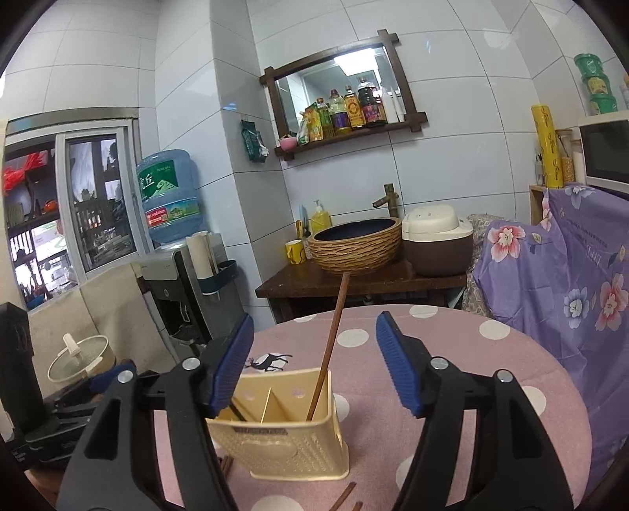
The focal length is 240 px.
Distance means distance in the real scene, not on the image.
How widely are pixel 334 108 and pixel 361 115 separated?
0.446 feet

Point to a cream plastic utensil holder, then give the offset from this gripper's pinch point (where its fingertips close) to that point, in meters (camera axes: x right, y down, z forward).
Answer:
(283,440), offset (-0.030, 0.132, 0.041)

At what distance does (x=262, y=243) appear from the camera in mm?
1050

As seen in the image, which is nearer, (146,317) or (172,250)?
(172,250)

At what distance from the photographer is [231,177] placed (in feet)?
3.012

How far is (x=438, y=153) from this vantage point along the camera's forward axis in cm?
94.2

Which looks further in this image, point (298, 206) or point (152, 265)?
point (298, 206)

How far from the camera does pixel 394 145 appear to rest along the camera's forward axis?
1.010m

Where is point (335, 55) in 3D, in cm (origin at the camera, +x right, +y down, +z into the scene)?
(10.1, -99.3, 90.7)

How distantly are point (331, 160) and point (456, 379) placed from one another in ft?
3.914

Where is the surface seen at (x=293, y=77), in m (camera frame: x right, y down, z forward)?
(-0.117, -0.963, 1.062)

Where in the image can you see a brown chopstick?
[328, 346]

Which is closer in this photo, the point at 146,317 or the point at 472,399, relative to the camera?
the point at 472,399

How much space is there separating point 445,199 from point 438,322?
29.57 inches

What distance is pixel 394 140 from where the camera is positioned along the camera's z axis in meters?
1.004

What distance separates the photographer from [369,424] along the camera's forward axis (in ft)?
0.923

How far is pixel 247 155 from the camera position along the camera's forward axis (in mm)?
992

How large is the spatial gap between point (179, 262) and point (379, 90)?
110.6 centimetres

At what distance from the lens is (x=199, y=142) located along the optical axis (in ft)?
3.029
